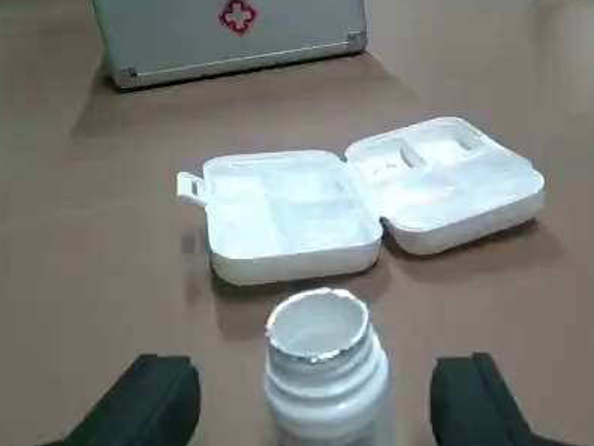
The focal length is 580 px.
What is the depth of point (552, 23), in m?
0.63
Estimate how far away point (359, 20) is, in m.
0.57
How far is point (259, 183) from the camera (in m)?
0.31
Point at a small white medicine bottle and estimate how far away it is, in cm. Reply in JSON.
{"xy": [329, 422], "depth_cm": 13.8}
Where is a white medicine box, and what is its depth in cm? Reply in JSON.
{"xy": [362, 198], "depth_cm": 28.5}
